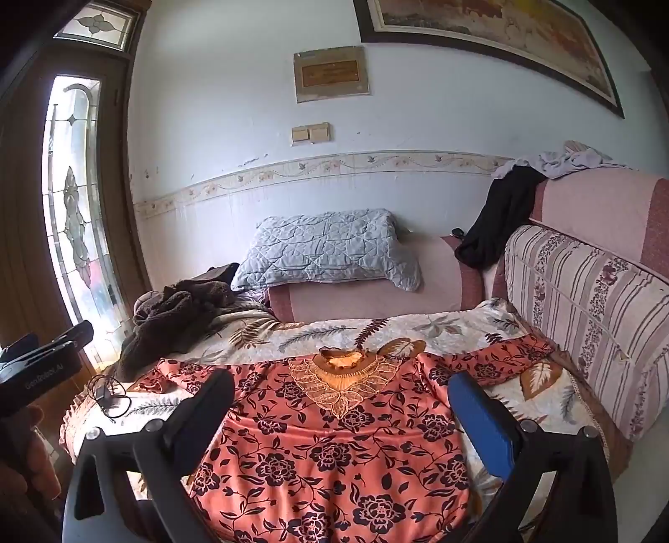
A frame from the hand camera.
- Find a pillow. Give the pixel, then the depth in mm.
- 326,251, 816 mm
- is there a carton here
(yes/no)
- no
